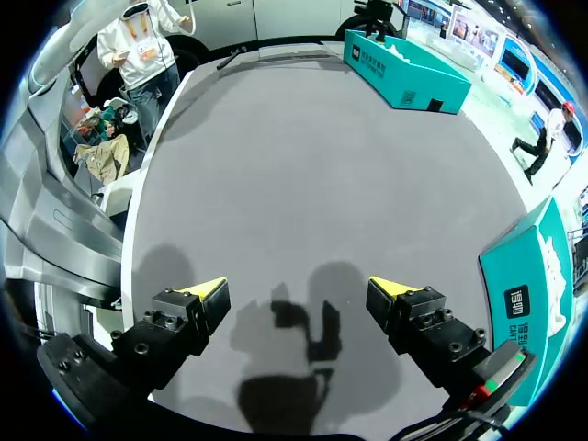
Along the camera's viewing axis, the surface at x=377, y=333 is 20.1 cm out.
The straight-line distance between the surface at x=318, y=199 and the surface at x=377, y=333 is 21.0 cm.
From the look of it, the surface at x=285, y=113 is 39.7 cm from the camera.
